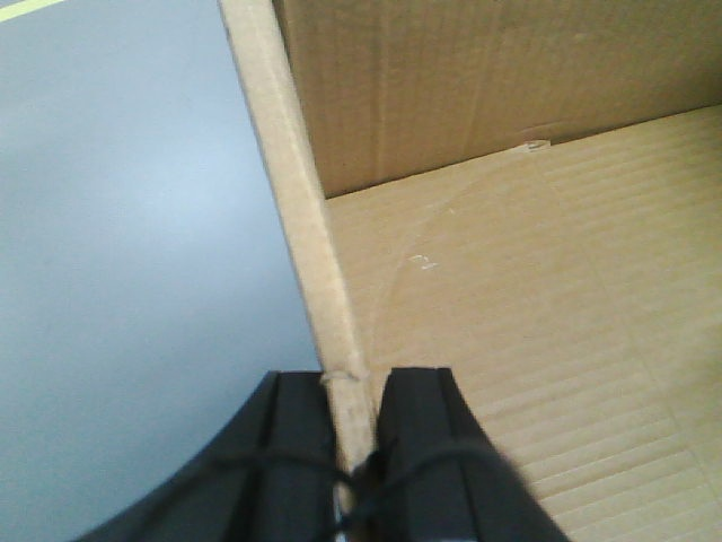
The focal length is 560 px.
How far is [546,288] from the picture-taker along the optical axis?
0.306m

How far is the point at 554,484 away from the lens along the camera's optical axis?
266 millimetres

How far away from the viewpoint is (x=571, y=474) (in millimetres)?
269

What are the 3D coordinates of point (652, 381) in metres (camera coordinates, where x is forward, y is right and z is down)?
(0.286, 0.155, 0.068)

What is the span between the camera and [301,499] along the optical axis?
0.075 metres

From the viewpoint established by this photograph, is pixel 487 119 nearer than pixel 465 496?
No

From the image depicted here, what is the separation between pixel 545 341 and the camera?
11.57 inches

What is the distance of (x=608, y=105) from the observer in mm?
325

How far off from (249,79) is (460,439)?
2.92 inches

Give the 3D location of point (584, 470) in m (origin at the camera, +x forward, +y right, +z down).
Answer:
(0.270, 0.114, 0.107)

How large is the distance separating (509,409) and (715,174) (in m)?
0.196

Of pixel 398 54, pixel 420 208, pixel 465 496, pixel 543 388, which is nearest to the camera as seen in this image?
pixel 465 496

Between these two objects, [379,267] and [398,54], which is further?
[379,267]

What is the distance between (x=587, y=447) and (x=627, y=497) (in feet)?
0.088

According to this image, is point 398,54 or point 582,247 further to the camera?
point 582,247

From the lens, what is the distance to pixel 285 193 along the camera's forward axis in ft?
0.340

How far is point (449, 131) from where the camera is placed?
1.002 feet

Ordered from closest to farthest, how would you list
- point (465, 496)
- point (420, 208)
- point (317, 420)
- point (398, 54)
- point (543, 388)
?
point (465, 496), point (317, 420), point (398, 54), point (543, 388), point (420, 208)

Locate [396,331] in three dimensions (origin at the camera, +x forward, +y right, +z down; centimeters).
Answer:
(29.3, 2.6, 4.4)

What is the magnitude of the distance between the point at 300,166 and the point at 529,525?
0.223 feet

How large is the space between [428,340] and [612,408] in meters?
0.096

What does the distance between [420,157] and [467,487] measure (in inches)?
10.34

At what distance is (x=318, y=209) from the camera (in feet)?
0.341
